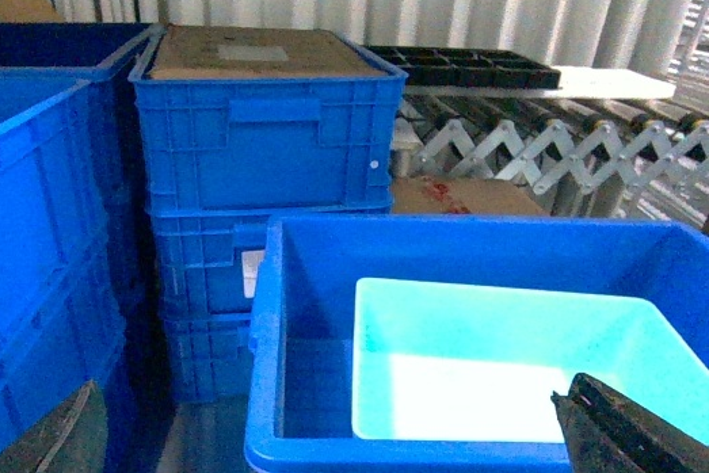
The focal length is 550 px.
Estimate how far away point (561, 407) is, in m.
0.101
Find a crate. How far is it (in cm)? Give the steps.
Pixel: (228, 144)
Opposite edges: (142, 128), (393, 131)
Apparent span = √((393 - 142)² + (131 - 128)²) = 251 px
True span ≈ 30.0 cm
Depth = focal length · true span / apparent span = 550 · 30.0 / 251 = 65.7 cm
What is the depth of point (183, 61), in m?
0.705
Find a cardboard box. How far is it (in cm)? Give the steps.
Pixel: (191, 53)
Opposite edges: (157, 52), (355, 52)
Apparent span = 355 - 157 = 198 px
True span ≈ 28.3 cm
Depth = focal length · true span / apparent span = 550 · 28.3 / 198 = 78.6 cm
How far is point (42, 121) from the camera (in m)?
0.491
